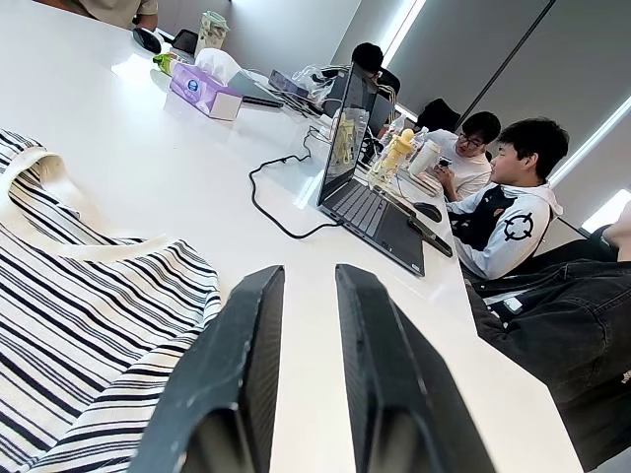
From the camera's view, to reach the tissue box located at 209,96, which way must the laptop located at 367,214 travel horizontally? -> Left
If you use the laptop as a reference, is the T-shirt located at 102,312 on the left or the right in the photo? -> Left
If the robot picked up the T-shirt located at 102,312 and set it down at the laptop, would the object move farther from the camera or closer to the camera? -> Farther
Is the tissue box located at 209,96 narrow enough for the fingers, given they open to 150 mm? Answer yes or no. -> Yes
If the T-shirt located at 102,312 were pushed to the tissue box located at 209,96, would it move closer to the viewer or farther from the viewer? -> Farther
